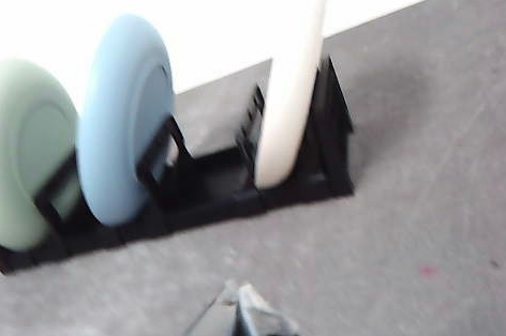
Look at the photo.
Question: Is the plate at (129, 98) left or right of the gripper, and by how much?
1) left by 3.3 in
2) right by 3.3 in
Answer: 1

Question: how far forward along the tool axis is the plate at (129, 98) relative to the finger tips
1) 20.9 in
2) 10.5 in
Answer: 2

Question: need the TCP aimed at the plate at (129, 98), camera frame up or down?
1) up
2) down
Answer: 1

